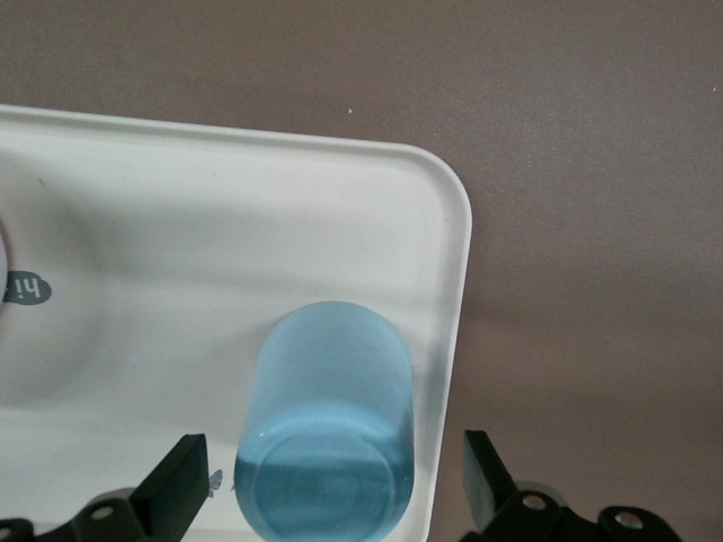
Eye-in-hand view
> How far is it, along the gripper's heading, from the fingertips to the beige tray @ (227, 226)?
3.8 cm
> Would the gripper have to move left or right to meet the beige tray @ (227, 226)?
left
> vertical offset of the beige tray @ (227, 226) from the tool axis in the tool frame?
up: 8.1 cm
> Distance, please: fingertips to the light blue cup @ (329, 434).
4.6 cm
